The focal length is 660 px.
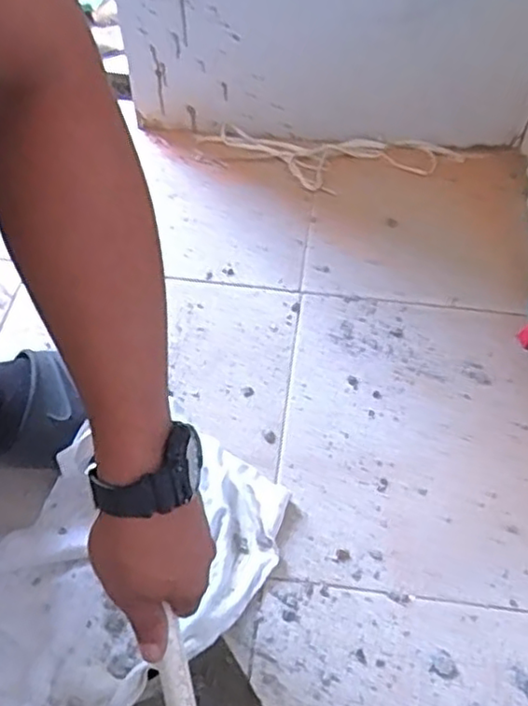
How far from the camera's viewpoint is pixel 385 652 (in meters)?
0.512

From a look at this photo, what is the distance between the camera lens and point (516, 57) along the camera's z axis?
0.780 m

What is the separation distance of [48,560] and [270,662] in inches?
7.73

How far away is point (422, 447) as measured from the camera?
1.995 feet

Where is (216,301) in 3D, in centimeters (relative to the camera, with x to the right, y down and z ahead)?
(-5.1, -5.6, 70.8)

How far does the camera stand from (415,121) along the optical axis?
2.818 ft

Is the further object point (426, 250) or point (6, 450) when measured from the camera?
point (426, 250)

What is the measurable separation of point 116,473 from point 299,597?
0.744 feet

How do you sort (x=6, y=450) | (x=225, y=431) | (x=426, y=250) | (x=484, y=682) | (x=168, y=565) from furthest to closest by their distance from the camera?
(x=426, y=250) > (x=225, y=431) > (x=6, y=450) > (x=484, y=682) > (x=168, y=565)

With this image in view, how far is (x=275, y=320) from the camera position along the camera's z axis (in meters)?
0.694

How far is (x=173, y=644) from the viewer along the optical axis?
0.468 meters

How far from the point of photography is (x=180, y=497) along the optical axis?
1.315 ft

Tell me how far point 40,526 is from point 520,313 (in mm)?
522

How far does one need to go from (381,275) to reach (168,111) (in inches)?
14.51

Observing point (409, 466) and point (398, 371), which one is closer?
point (409, 466)

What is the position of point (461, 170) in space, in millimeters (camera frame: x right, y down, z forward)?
(257, -238, 847)

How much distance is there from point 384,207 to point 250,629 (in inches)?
20.08

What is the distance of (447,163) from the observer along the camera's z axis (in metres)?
0.851

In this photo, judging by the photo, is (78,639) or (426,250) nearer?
(78,639)

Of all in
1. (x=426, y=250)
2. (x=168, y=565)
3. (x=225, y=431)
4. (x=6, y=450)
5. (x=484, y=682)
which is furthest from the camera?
(x=426, y=250)

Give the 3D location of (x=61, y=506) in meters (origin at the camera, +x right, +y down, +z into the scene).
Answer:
(-0.176, 0.133, 0.574)

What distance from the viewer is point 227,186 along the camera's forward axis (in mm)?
820

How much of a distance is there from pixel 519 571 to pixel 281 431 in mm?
235
